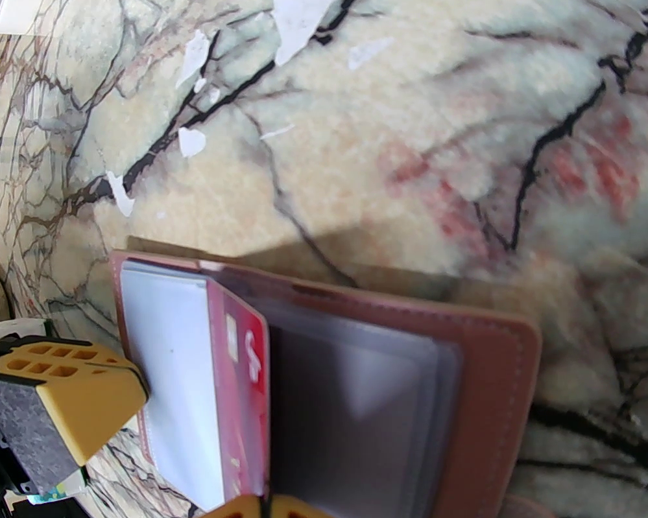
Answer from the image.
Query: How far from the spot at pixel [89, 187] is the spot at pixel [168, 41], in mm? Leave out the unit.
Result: 94
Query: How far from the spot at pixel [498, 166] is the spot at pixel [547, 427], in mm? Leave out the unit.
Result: 52
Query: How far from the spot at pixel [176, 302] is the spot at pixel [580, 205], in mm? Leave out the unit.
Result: 117
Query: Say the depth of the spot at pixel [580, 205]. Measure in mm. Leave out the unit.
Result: 68
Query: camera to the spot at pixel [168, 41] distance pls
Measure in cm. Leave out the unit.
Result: 13.9
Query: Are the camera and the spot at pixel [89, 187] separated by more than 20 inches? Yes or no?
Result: No
